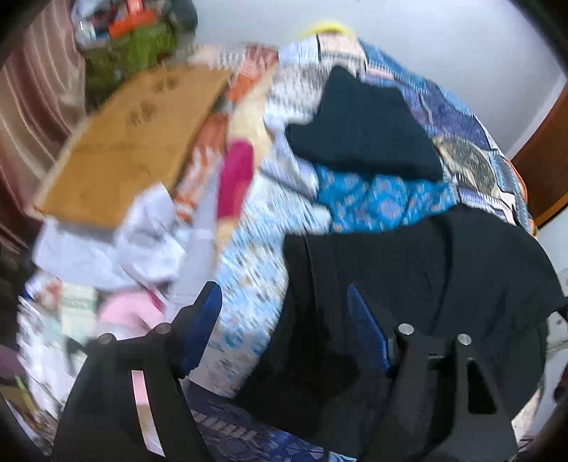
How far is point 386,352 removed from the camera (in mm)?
62

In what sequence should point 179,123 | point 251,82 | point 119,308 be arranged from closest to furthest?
point 119,308
point 179,123
point 251,82

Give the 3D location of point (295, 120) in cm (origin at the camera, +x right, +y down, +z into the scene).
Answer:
(1.7, -17.8, 32.4)

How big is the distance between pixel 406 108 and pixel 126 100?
2.235 feet

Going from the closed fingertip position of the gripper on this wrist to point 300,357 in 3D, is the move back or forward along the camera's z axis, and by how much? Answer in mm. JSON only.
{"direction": "forward", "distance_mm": 29}

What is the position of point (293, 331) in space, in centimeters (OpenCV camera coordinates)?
(0.7, 8.7, 17.4)

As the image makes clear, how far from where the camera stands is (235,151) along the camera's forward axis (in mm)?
277

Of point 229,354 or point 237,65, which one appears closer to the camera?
point 229,354

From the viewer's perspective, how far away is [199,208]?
283mm

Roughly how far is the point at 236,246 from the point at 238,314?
6.3cm

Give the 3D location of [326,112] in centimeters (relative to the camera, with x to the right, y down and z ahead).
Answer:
(7.1, -20.4, 33.6)

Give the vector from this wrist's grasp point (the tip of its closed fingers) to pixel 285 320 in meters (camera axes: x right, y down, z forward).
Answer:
(0.001, 0.045, 0.051)

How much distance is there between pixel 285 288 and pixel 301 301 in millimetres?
23

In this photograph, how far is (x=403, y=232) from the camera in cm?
20.9

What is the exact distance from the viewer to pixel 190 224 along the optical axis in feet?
1.032

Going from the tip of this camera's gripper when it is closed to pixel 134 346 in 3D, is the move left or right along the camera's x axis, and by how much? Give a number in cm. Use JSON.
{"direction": "left", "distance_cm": 5.7}

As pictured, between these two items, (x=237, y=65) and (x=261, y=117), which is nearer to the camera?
(x=261, y=117)

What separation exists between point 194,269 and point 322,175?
0.690 feet

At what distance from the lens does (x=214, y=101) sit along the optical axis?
39.6 cm

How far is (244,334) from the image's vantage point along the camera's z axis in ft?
0.576

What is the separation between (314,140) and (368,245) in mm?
183

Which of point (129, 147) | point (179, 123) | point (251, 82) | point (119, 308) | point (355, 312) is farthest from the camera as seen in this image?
point (251, 82)

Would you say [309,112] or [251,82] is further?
[251,82]

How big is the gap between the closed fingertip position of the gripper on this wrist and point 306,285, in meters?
0.063

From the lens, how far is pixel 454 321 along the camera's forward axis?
142 mm

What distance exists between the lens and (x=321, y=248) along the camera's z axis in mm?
200

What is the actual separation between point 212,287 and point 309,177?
0.707 ft
